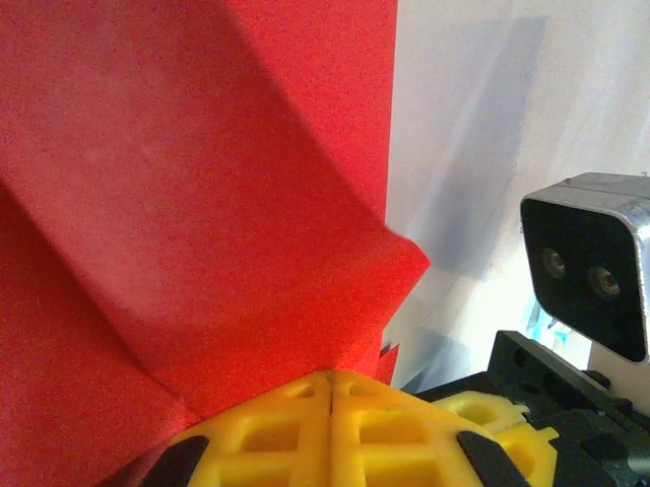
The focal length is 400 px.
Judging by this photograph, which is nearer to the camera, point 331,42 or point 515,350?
point 331,42

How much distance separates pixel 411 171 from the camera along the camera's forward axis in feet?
0.343

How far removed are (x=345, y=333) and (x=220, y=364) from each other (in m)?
0.032

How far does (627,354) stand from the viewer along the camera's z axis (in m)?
0.111

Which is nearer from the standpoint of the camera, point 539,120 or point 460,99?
point 460,99

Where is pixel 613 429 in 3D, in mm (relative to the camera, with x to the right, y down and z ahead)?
(75, 49, 103)

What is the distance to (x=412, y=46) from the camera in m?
0.090

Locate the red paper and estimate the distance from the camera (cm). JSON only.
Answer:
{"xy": [203, 203], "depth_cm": 5.8}

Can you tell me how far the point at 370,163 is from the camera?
0.268 feet

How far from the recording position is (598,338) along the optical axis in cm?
11.9

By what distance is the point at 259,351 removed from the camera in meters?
0.073

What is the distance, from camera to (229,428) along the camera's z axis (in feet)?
0.218

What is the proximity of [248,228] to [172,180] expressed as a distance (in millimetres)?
15

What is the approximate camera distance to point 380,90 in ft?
0.254

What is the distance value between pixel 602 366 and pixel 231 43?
0.489ft

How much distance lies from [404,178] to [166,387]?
72 millimetres

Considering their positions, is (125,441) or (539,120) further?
(539,120)

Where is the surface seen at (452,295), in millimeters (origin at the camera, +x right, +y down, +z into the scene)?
(50, 21, 157)
